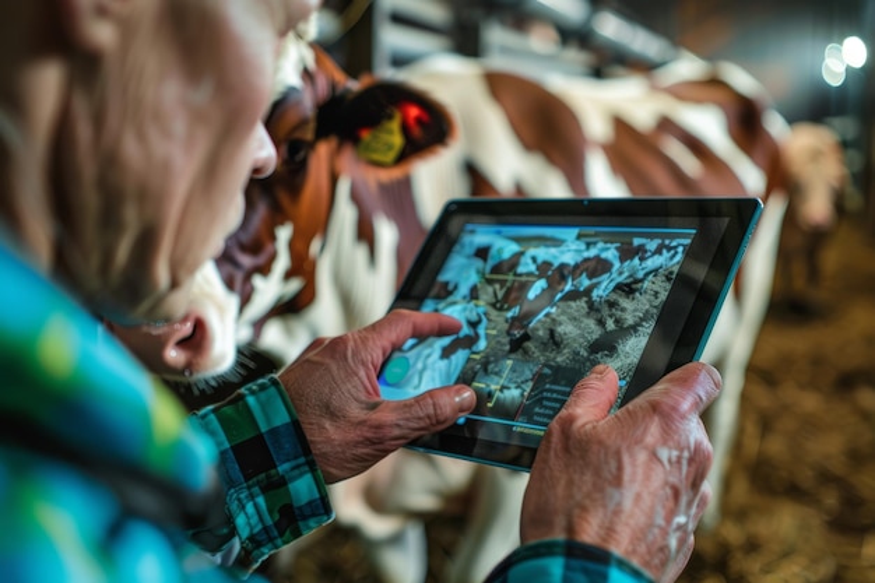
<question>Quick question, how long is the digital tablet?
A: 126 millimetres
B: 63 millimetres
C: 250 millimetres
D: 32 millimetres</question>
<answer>C</answer>
